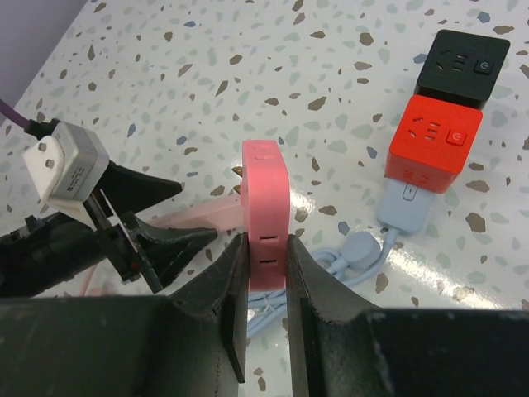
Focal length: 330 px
If the robot turned its wrist camera as little as possible so that the red cube adapter at pixel x=436, y=132 just slipped out of view, would it turn right or left?
left
To tow the red cube adapter at pixel x=436, y=132 further from the centre of the photo, which side of it should the rope be tied to, right or left?
right
Which would survive longer if the image were gradually cropped from the right: the black cube adapter at pixel x=464, y=62 or the pink socket block at pixel x=265, y=186?
the pink socket block
When rendering a z-buffer whose values increase with distance from the camera, which has the smaller value, the pink socket block at pixel x=265, y=186 or the black cube adapter at pixel x=464, y=62?
the pink socket block
Suppose the black cube adapter at pixel x=464, y=62 and the pink socket block at pixel x=265, y=186 were aligned directly in front of the lens, one behind the other. Which would be hidden, the pink socket block at pixel x=265, y=186 or the black cube adapter at pixel x=464, y=62?
the black cube adapter
Turn the image upside down: which of the black cube adapter at pixel x=464, y=62 or the pink socket block at pixel x=265, y=186 would now appear higher?
the pink socket block
